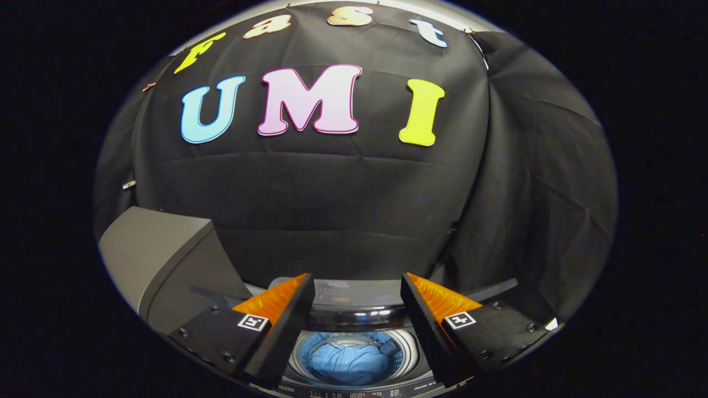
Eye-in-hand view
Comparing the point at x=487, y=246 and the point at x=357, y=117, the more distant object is the point at x=487, y=246.
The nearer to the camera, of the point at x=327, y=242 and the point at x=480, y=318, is the point at x=480, y=318.
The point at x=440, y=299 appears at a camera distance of 97 millimeters.
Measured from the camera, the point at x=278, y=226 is 697 millimeters away.
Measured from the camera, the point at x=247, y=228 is 672 millimeters away.
